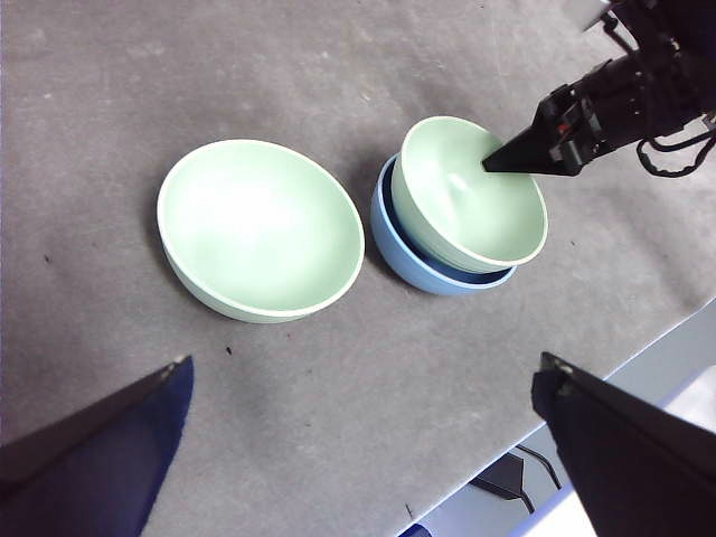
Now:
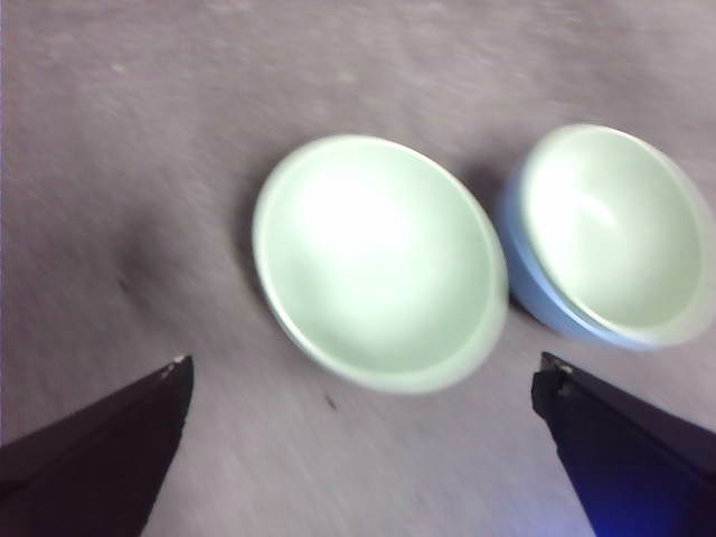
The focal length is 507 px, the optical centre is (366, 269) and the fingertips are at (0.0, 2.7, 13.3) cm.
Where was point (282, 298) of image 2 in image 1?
[186, 262]
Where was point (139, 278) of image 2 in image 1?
[62, 254]
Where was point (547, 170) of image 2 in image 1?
[413, 157]
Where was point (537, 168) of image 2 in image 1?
[404, 156]
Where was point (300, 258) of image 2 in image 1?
[199, 235]
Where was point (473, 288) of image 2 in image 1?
[348, 252]
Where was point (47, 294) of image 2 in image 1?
out of view
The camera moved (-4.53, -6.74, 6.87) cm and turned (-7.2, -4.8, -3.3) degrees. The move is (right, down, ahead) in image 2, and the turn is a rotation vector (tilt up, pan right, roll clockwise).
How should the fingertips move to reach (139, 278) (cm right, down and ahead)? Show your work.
In image 1: (62, 254)
Lens distortion: small
With the camera's turn undone = (62, 254) rotated by (7.2, 4.8, 3.3) degrees = (117, 176)
Disparity in y = 176 - 278 = -102 px
Pixels from centre = 176 - 269 = -93 px
Depth = (focal length * move down - pixels from centre * move ahead) / disparity = (507 * (-6.74) - (-93) * 6.87) / (-102) = (-3417.18 - (-638.91)) / (-102) = -2778.27 / (-102) = 27.2 cm
Right of the camera = (x - centre x) * depth / focal length = (139 - 366) * 27.2 / 507 = -12.2 cm
Down from the camera = (y - centre y) * depth / focal length = (278 - 269) * 27.2 / 507 = 0.5 cm
From the fingertips = (right, down, depth) - fingertips = (-12.2, 0.5, 27.2) - (0.0, 2.7, 13.3) = (-12.2, -2.2, 13.9) cm
Between the fingers? no
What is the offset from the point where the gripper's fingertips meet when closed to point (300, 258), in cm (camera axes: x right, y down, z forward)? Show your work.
In image 1: (199, 235)
Lens distortion: small
With the camera's turn undone = (199, 235) rotated by (7.2, 4.8, 3.3) degrees = (247, 163)
Disparity in y = 163 - 258 = -95 px
Pixels from centre = 163 - 269 = -106 px
Depth = (focal length * move down - pixels from centre * move ahead) / disparity = (507 * (-6.74) - (-106) * 6.87) / (-95) = (-3417.18 - (-728.22)) / (-95) = -2688.96 / (-95) = 28.3 cm
Right of the camera = (x - centre x) * depth / focal length = (300 - 366) * 28.3 / 507 = -3.7 cm
Down from the camera = (y - centre y) * depth / focal length = (258 - 269) * 28.3 / 507 = -0.6 cm
From the fingertips = (right, down, depth) - fingertips = (-3.7, -0.6, 28.3) - (0.0, 2.7, 13.3) = (-3.7, -3.3, 15.0) cm
Between the fingers? no
